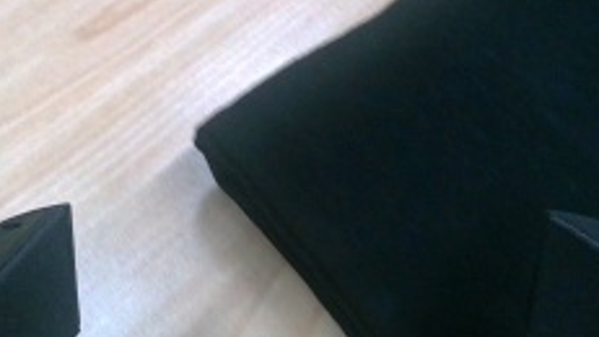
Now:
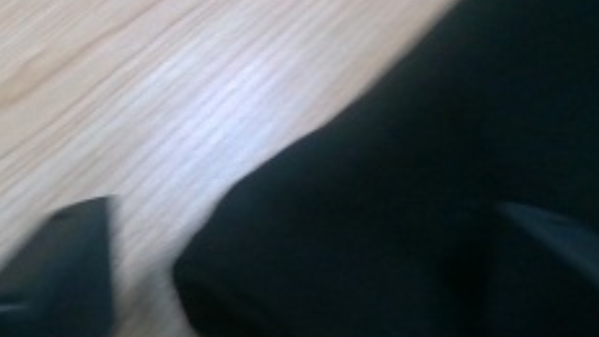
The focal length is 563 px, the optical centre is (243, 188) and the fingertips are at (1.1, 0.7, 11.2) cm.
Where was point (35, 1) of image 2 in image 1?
out of view
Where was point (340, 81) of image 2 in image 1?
[347, 26]
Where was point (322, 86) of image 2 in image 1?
[332, 30]
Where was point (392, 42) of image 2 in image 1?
out of view
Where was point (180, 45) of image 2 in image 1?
out of view
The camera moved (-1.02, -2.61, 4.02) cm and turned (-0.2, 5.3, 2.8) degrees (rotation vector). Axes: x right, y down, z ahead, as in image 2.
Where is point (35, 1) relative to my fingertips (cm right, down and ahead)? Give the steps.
Same point in image 1: out of view, so can't triangulate
Depth by eye ≈ 14.4 cm
Right of the camera = (x − centre x) × depth / focal length = (35 − 243) × 14.4 / 563 = -5.3 cm
Down from the camera = (y − centre y) × depth / focal length = (1 − 188) × 14.4 / 563 = -4.8 cm
Offset = (right, down, depth) − fingertips = (-5.3, -4.8, 14.4) − (1.1, 0.7, 11.2) = (-6.4, -5.5, 3.2) cm
Would the fingertips close on that exact spot? no
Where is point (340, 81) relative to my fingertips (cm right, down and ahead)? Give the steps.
Same point in image 1: (347, 26)
Lens distortion: small
Corrected for the turn = (347, 26) rotated by (0.2, -5.3, -2.8) degrees = (286, 22)
Shift in y = 22 − 81 = -59 px
Pixels from centre = 22 − 188 = -166 px
Depth = (focal length × move down − pixels from centre × move ahead) / shift = (563 × (-2.61) − (-166) × 4.02) / (-59) = (-1469.43 − (-667.32)) / (-59) = -802.11 / (-59) = 13.6 cm
Right of the camera = (x − centre x) × depth / focal length = (340 − 243) × 13.6 / 563 = 2.3 cm
Down from the camera = (y − centre y) × depth / focal length = (81 − 188) × 13.6 / 563 = -2.6 cm
Offset = (right, down, depth) − fingertips = (2.3, -2.6, 13.6) − (1.1, 0.7, 11.2) = (1.2, -3.3, 2.4) cm
Would the fingertips close on that exact spot? no
